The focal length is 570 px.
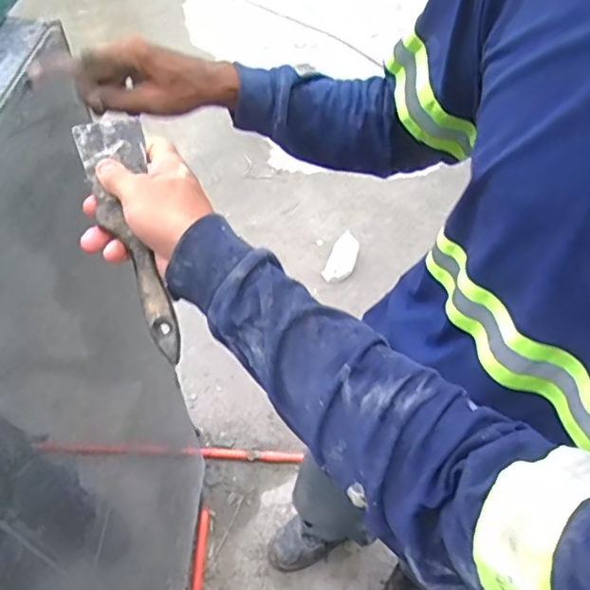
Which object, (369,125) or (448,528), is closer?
(448,528)

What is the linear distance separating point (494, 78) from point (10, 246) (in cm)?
143.4

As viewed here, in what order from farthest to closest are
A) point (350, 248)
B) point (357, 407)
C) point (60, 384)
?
point (350, 248) > point (60, 384) > point (357, 407)

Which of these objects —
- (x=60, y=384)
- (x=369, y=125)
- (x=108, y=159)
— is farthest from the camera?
(x=60, y=384)

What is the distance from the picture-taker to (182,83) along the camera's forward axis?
533 millimetres

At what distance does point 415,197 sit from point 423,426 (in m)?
1.75

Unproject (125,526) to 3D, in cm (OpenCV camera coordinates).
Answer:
(-39.7, 54.4, 134.4)

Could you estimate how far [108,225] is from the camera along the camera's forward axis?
0.43m

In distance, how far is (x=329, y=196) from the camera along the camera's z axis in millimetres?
2041

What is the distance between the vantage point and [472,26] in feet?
1.50

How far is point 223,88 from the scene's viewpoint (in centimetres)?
55.3

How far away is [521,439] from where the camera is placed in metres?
0.32

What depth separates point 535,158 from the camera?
37.4 centimetres

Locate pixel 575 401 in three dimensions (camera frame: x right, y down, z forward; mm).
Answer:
(206, 78, 421)

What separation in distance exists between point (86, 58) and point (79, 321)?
1.22m

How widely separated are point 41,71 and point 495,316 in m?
0.43

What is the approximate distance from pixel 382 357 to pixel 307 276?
4.932ft

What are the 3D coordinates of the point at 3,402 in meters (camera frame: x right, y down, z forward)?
(-0.796, 0.294, 1.562)

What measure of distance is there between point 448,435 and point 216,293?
171 mm

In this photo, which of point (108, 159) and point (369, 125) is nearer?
point (108, 159)

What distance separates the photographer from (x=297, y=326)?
373 millimetres

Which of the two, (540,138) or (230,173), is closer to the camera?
(540,138)

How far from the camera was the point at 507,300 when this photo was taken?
1.427ft
